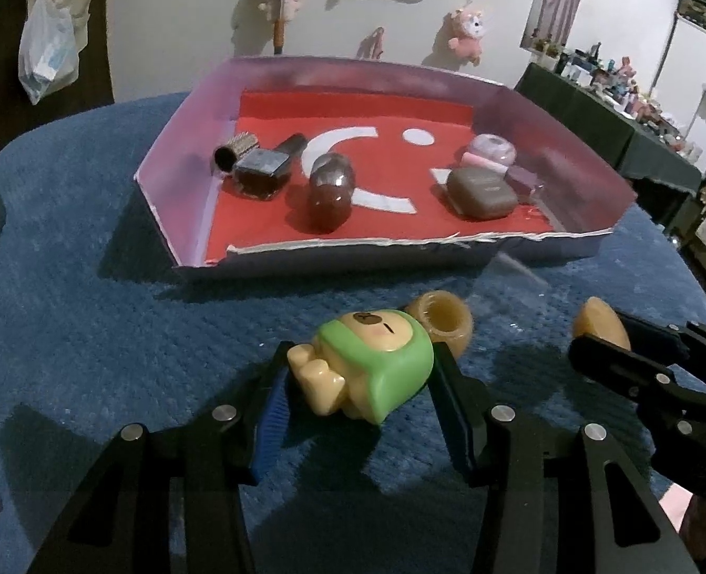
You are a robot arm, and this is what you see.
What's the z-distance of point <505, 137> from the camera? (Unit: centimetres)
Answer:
31.8
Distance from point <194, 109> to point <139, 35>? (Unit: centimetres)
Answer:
120.2
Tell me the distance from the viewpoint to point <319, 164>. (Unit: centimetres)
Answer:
20.1
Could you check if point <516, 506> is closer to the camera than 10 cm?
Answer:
Yes
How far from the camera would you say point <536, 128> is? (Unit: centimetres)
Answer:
26.9
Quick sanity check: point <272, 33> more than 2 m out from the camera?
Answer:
No
